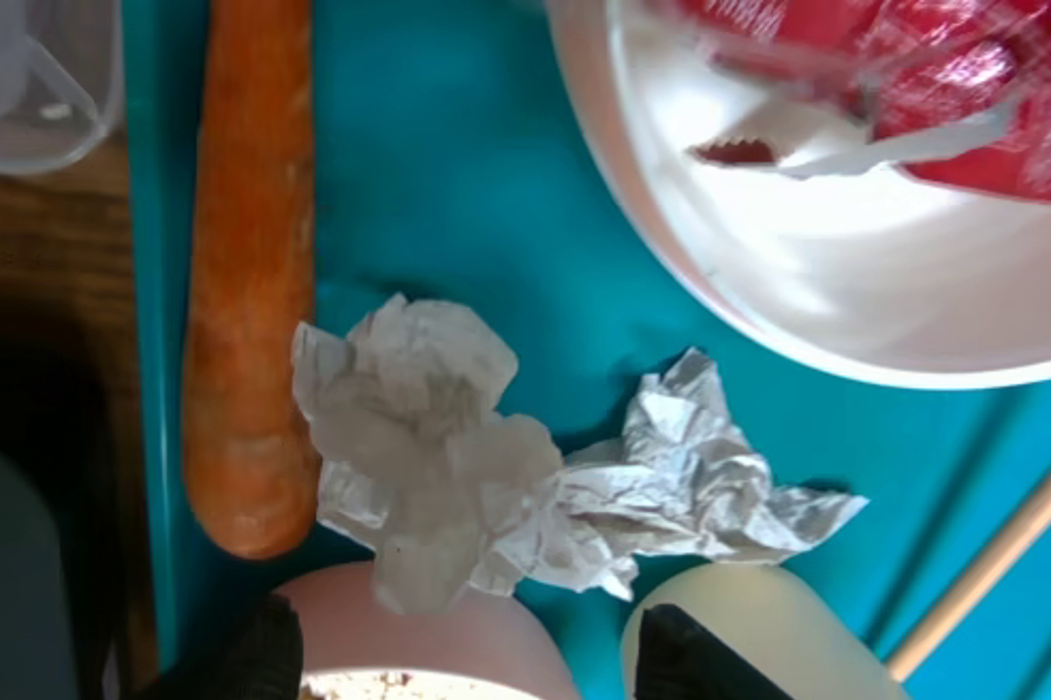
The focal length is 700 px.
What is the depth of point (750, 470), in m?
0.15
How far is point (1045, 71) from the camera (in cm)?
10.5
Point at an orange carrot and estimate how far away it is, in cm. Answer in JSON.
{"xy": [251, 278], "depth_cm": 12.5}
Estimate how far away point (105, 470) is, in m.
0.16
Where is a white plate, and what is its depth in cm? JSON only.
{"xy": [855, 278], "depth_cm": 14.0}
